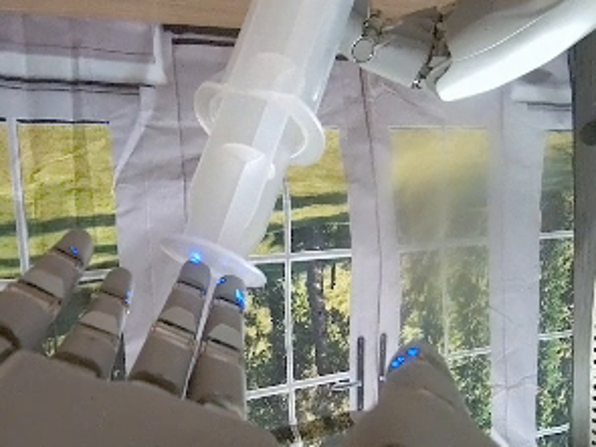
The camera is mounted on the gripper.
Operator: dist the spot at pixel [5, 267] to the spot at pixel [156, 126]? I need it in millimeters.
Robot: About 272 millimetres, straight-line.
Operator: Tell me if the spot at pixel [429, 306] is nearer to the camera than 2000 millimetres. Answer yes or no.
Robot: yes
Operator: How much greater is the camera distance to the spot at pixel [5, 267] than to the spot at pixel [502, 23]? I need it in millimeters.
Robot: Approximately 229 millimetres.
